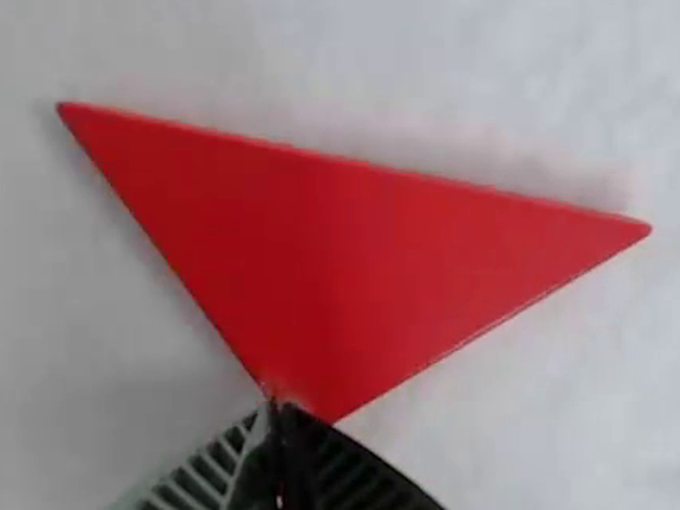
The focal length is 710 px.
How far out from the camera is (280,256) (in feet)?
0.382

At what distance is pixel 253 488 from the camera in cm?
10.4

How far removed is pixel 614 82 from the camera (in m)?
0.114

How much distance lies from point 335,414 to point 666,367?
0.192 feet

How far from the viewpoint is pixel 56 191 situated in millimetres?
118

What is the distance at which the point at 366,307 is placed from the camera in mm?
118

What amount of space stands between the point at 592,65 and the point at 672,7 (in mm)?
14

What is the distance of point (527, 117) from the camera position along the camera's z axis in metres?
0.115

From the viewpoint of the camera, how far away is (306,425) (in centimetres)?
11.5

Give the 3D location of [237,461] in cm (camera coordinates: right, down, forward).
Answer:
(-1.5, 3.1, 10.4)

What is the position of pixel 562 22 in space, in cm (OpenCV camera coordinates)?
(3.3, -3.5, 11.1)

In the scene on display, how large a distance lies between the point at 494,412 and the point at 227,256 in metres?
0.055

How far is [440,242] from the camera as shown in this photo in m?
0.115

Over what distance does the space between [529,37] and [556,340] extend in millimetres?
50

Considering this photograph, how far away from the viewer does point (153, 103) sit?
0.115 metres

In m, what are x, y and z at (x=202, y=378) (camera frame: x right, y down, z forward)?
(-0.025, 0.022, 0.126)

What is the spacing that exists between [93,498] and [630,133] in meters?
0.114
